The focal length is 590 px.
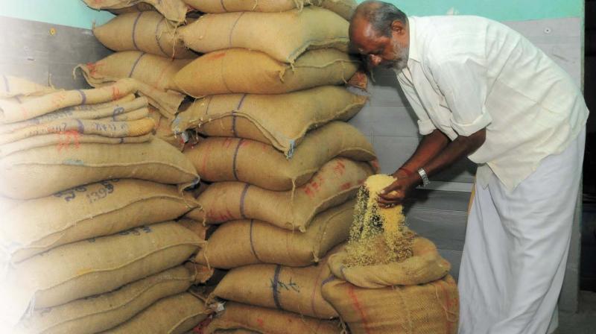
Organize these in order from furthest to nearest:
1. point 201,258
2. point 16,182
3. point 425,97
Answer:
point 201,258 > point 425,97 > point 16,182

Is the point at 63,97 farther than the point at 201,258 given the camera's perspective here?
No

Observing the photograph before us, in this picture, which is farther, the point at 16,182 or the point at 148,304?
the point at 148,304

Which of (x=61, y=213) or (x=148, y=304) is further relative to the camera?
(x=148, y=304)

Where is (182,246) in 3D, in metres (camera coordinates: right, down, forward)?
(-0.53, 0.37, 2.72)

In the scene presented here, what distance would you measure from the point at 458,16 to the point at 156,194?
57.7 inches

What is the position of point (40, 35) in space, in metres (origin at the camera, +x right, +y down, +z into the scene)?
(-1.22, -0.62, 2.78)

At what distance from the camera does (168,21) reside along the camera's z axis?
3020 millimetres

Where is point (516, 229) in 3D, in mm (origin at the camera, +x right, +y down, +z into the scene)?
(912, 263, 2459)

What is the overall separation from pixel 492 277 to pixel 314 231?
836mm

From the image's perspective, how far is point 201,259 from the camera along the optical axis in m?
2.90

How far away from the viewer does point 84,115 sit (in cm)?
230

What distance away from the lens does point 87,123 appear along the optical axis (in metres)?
2.25

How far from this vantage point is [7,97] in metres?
2.11

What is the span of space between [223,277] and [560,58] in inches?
81.1

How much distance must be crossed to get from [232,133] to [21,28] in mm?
1060

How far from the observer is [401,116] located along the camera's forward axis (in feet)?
11.0

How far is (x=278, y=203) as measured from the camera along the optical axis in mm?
2715

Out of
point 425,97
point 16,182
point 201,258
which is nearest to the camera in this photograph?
point 16,182

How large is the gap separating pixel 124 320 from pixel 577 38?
8.25 ft

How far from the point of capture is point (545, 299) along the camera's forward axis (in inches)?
99.3

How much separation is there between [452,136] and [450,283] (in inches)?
24.0

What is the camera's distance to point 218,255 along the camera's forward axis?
9.41 feet
